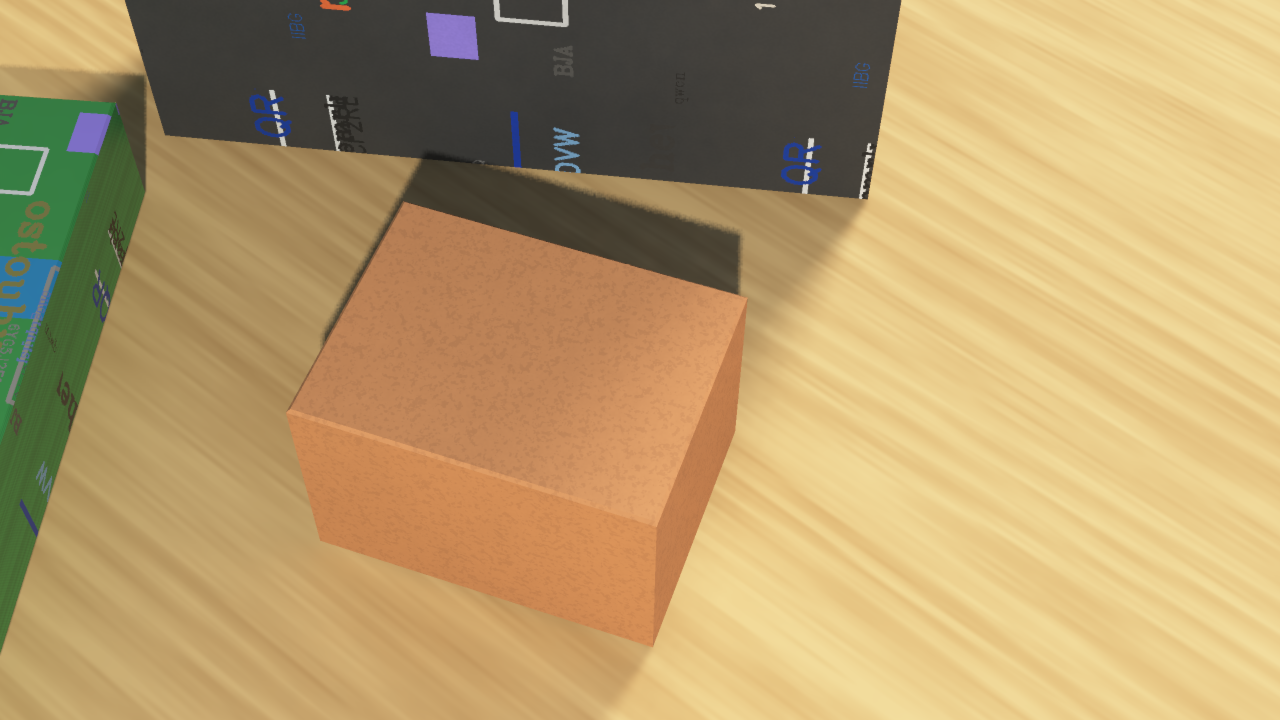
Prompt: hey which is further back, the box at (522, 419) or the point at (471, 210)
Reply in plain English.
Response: The point at (471, 210) is further away.

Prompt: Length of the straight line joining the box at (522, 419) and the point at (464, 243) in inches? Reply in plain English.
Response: They're about 2.0 inches apart.

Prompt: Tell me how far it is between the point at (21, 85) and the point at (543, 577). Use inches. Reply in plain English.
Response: The distance is about 9.3 inches.

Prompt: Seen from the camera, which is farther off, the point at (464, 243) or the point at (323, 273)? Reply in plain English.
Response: The point at (323, 273) is deeper.

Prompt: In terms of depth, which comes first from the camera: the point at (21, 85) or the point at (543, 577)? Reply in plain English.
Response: The point at (543, 577), I think.

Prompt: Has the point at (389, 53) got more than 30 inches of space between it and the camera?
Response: no

